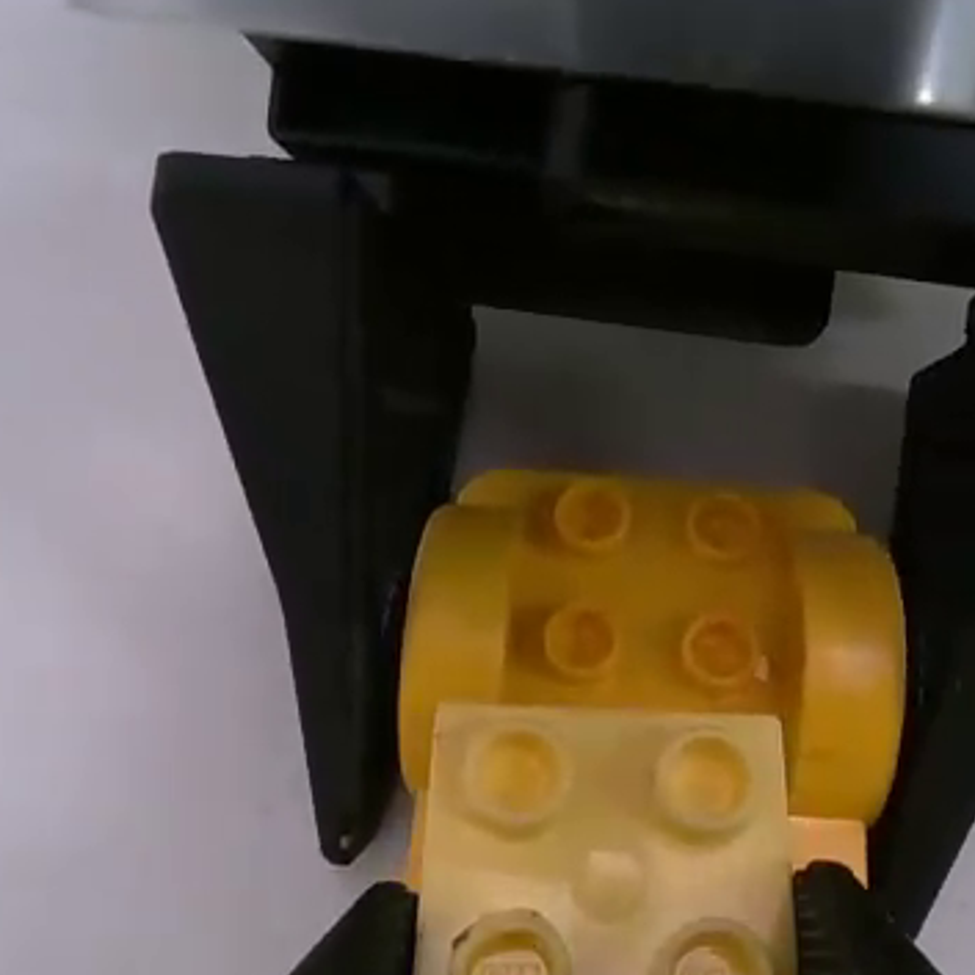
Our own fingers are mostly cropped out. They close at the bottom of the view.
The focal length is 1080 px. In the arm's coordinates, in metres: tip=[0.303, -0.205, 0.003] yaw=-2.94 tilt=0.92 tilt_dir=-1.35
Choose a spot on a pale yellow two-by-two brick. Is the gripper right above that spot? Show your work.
Pale yellow two-by-two brick: pixel (606, 882)
Spot straight below the gripper: (606, 937)
Error right in the picture ≈ 0.000 m
Error up in the picture ≈ 0.004 m
Picture right, in the arm's axes = (cos(yaw), sin(yaw)) = (cos(-2.94), sin(-2.94)) = (-0.980, -0.200)
Picture up, in the arm's axes = (-sin(yaw), cos(yaw)) = (0.200, -0.980)
Move = error right * picture right + error up * picture up = 0.000 * (-0.980, -0.200) + 0.004 * (0.200, -0.980) = (0.001, -0.004) m
New position = tip + move = (0.303, -0.205) + (0.001, -0.004) = (0.304, -0.209) m
Length of the move = sqrt(0.001^2 + (-0.004)^2) = 0.004 m
Lined up (within 0.02 m)? 0.004 < 0.02, so yes
